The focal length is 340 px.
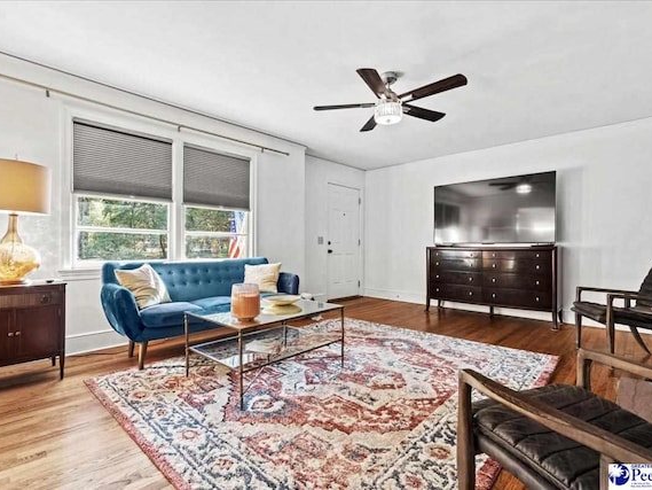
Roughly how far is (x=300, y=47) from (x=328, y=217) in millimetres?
3644

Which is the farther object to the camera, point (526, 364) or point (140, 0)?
point (526, 364)

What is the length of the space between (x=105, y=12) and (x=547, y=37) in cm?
308

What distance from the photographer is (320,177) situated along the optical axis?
19.5 feet

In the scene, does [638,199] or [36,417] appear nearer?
[36,417]

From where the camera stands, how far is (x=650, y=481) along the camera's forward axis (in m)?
0.81

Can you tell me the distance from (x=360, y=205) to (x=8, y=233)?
5.30 meters

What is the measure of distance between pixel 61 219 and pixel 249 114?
2215 millimetres

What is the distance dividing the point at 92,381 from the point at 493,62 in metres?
4.03

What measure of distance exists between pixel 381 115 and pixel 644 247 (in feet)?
12.3

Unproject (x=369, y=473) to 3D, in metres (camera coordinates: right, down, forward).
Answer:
(0.19, 1.01, 1.51)

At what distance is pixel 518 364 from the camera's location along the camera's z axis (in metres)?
2.92

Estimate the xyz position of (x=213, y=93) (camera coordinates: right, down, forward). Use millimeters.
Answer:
(-1152, -1547, 3438)

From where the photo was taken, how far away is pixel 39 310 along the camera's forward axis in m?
2.49

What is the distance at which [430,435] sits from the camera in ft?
5.92

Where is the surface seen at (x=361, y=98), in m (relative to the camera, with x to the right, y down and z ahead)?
(0.36, -1.51, 3.51)

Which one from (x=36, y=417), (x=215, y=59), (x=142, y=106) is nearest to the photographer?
(x=36, y=417)

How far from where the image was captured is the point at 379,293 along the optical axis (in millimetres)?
6557

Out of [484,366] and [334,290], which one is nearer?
[484,366]

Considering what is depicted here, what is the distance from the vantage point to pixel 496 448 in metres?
1.11

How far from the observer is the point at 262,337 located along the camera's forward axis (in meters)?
2.94

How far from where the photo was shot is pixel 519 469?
1.03 m

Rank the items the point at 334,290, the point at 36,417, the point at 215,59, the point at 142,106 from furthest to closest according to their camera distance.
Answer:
the point at 334,290, the point at 142,106, the point at 215,59, the point at 36,417
